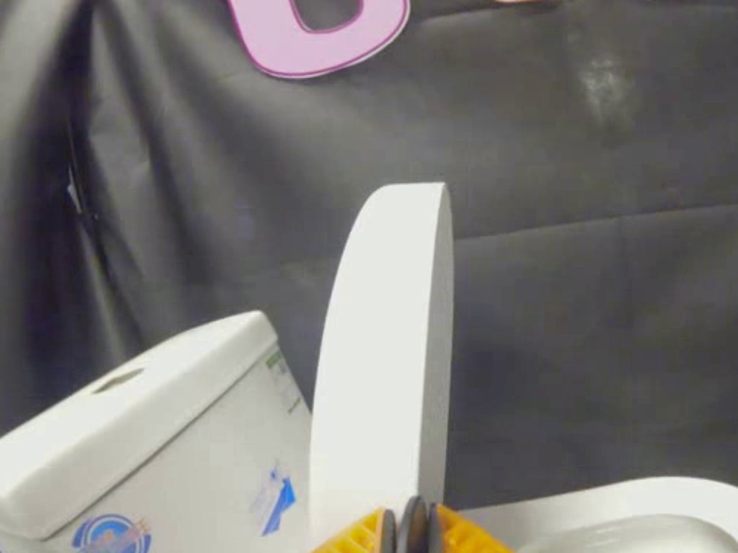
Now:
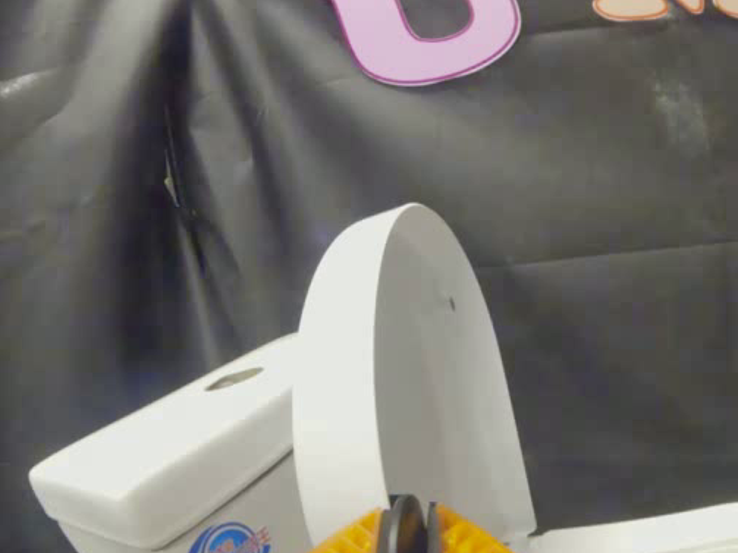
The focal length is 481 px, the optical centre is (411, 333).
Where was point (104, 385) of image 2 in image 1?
[14, 391]
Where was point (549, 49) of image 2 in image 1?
[439, 33]
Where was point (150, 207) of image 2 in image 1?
[52, 216]
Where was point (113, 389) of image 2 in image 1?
[22, 395]
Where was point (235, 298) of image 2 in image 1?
[139, 299]
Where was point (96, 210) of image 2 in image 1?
[2, 224]
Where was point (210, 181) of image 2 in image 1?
[109, 185]
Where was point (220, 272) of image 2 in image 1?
[123, 274]
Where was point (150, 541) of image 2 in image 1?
[37, 533]
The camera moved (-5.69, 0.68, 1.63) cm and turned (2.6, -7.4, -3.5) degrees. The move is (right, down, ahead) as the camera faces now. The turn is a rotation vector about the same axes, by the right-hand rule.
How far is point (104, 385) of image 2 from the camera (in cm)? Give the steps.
Same point in image 1: (14, 391)
Lens distortion: too large to triangulate
Depth by eye ≈ 45.4 cm
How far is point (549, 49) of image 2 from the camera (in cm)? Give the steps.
Same point in image 1: (439, 33)
Lens distortion: too large to triangulate
Depth by eye ≈ 56.1 cm
